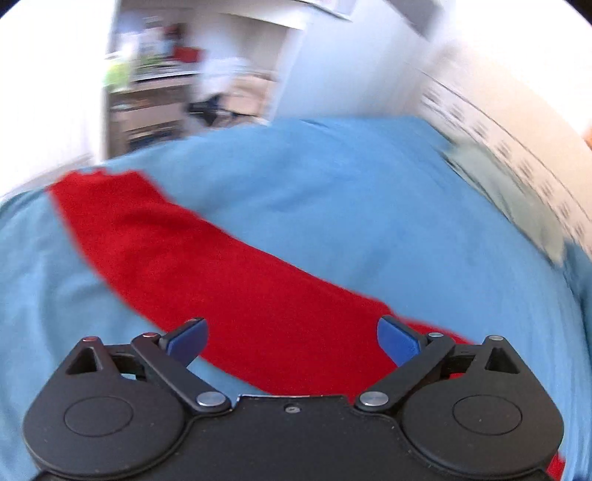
The distance between the lens and pixel 106,295 is 0.205 m.
Pixel 431,276 and pixel 293,241 differ in depth, and the closer of them is pixel 293,241.
Of pixel 171,315 and pixel 441,299, nearest the camera position is pixel 171,315.
